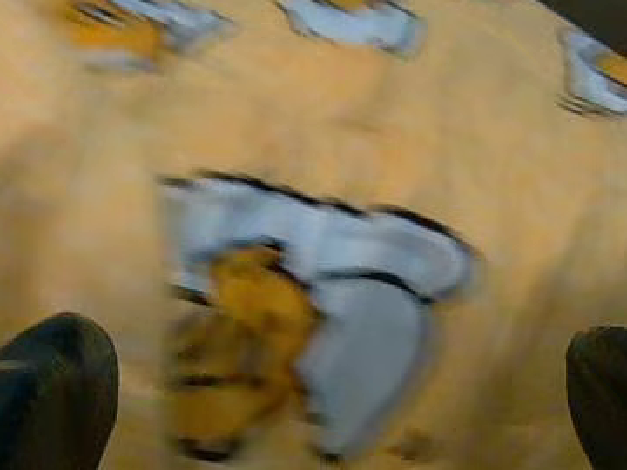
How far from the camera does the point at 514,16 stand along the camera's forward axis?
712 mm

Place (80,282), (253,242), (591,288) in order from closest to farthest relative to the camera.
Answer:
(80,282) < (253,242) < (591,288)

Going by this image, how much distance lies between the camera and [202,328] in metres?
0.323

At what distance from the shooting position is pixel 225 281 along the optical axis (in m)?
0.360

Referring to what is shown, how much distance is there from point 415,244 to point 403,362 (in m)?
0.068

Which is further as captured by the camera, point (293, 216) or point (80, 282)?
point (293, 216)

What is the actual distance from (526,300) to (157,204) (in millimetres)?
232

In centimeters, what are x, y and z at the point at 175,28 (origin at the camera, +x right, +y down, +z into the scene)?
(-9.7, -14.3, 50.0)

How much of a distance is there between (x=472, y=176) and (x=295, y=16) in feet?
0.708

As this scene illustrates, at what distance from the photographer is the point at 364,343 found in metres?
0.393

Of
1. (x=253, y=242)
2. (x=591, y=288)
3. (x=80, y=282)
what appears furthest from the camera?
(x=591, y=288)

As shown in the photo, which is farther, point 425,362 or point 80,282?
point 425,362

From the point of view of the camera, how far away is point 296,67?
49.1 cm

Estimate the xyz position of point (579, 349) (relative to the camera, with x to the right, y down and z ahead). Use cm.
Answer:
(4.0, 1.7, 10.7)

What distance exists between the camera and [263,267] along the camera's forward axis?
371 millimetres

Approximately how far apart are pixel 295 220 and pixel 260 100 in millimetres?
98

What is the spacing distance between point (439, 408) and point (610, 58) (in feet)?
1.357

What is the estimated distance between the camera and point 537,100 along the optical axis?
0.547 metres

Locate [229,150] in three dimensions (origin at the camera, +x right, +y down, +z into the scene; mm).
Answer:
(-47, -46, 395)

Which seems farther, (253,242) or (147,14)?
(147,14)

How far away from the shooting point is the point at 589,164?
0.492m

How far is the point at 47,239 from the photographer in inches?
11.72

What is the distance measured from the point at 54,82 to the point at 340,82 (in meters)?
0.211
